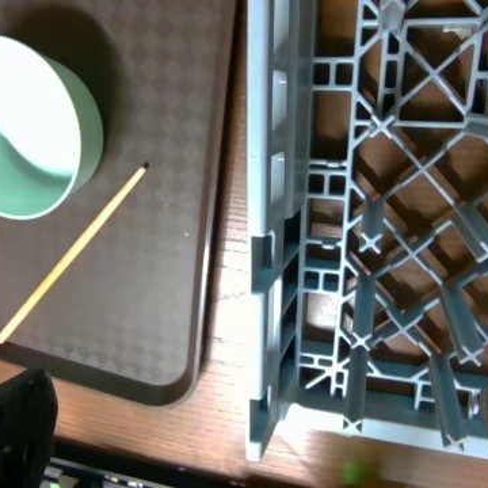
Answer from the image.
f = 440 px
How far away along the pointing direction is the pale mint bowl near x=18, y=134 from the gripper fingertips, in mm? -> 273 mm.
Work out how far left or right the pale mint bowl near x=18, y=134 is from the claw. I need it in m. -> Left 0.19 m.
